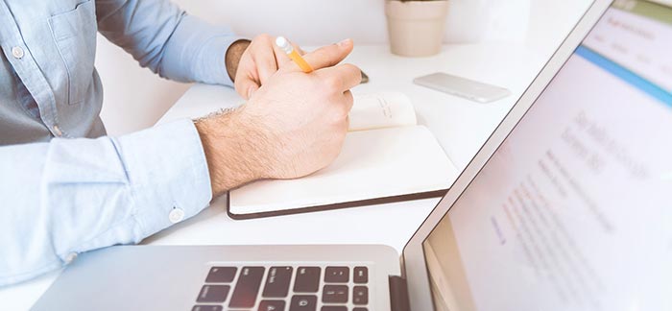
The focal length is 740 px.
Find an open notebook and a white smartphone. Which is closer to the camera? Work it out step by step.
Open notebook: pixel (361, 166), depth ≈ 64.8 cm
White smartphone: pixel (463, 87), depth ≈ 85.9 cm
Compare the depths: 64.8 < 85.9
Closer to the camera: open notebook
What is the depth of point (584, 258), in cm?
38.4
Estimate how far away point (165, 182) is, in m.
0.58
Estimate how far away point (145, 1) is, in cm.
97.6
